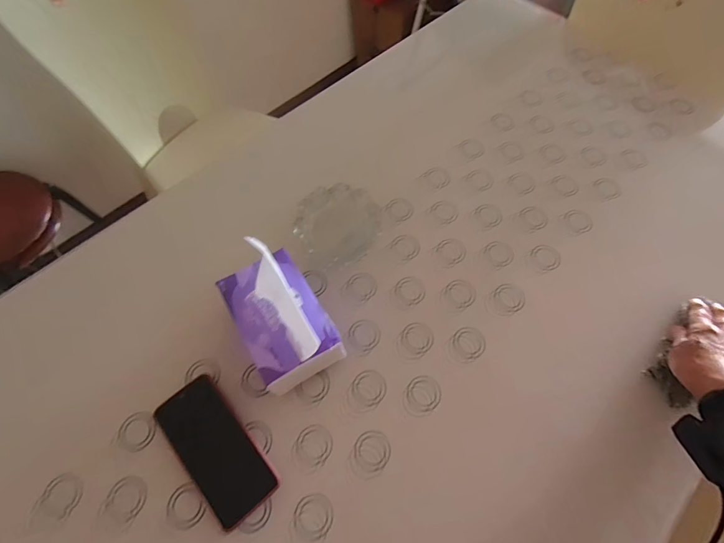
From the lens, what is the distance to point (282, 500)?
1.408ft

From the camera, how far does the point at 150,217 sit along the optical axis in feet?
2.142

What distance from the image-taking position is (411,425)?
60.3cm

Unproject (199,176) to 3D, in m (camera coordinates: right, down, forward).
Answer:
(-0.313, -0.183, 0.726)

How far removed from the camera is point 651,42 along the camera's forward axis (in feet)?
2.612

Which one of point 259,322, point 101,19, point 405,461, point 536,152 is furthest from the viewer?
point 101,19

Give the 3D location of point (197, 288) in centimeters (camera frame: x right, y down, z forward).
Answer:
(-30.2, 3.0, 69.4)

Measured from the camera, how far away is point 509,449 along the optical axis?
58.3 cm

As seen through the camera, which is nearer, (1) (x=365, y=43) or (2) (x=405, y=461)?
(2) (x=405, y=461)

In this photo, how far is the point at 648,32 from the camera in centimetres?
78.9

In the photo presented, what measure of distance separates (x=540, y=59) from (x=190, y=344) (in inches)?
35.13

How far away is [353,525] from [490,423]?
0.840ft

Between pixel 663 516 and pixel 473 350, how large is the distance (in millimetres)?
306

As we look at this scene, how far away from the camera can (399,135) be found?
0.901 m

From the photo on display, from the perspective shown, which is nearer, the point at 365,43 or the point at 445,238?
the point at 445,238

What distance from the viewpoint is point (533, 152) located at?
2.166 ft

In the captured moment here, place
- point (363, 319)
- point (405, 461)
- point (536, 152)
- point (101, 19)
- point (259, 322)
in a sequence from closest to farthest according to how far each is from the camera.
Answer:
point (259, 322)
point (363, 319)
point (405, 461)
point (536, 152)
point (101, 19)

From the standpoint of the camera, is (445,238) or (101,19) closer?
(445,238)

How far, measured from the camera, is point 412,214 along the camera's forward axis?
608 millimetres

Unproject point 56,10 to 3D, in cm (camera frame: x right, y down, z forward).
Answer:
(-58.4, -49.8, 72.1)

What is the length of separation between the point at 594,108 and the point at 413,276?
1.616 ft

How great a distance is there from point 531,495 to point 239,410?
438 millimetres

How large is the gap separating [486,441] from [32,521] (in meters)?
0.583
